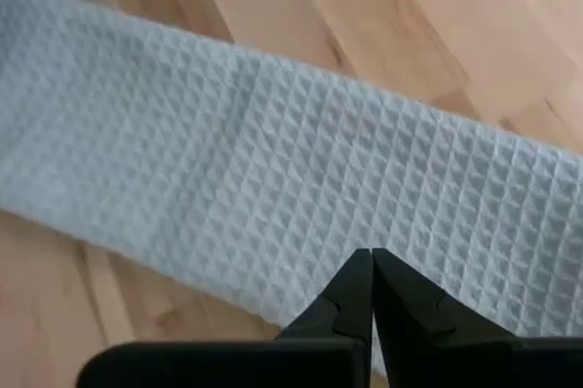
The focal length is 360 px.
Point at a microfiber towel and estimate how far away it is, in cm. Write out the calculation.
Location: (210, 156)
Edge pixels: (270, 319), (347, 77)
Size in pixels = √((347 − 270)² + (319 − 77)²) = 254 px
Real size ≈ 10.3 cm
Distance = focal length × real size / size in pixels = 360 × 10.3 / 254 = 14.6 cm
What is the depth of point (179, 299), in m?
0.14
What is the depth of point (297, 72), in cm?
15.4
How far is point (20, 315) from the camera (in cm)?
14.4
